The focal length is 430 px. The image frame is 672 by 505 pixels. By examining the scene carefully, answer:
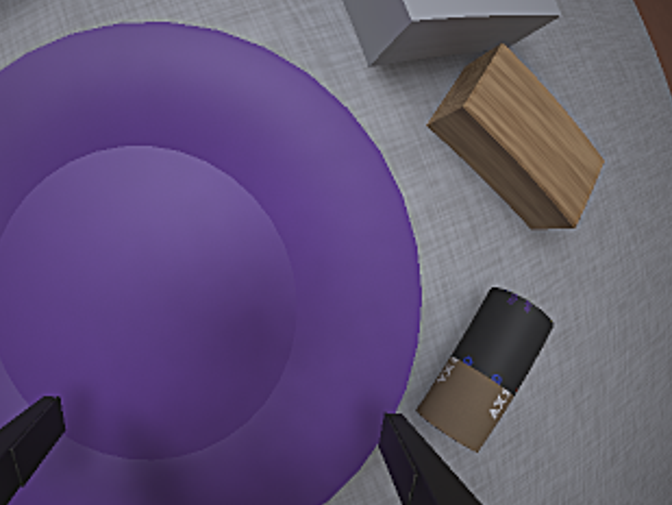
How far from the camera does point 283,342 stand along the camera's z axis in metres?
0.16

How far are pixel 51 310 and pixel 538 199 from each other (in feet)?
0.65

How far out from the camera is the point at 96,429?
140 mm

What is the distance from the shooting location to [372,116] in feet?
0.56

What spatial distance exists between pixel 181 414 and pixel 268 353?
4.2 centimetres

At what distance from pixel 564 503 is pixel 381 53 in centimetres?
27.1

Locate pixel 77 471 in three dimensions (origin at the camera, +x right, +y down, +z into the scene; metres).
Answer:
(-0.101, 0.088, 0.134)

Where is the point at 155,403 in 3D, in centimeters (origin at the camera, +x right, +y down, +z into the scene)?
(-6.8, 5.8, 14.6)

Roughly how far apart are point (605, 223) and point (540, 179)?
0.293ft

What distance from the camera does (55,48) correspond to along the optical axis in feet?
0.40

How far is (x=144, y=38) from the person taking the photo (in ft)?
0.43

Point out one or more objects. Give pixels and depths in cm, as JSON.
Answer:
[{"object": "plate", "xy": [159, 286], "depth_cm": 14.6}, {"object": "battery", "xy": [486, 368], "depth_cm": 15.6}, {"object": "block", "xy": [518, 140], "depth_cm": 15.3}]

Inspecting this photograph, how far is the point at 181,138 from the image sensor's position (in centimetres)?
14.5

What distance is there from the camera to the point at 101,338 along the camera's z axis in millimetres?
140

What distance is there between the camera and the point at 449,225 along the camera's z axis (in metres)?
0.18
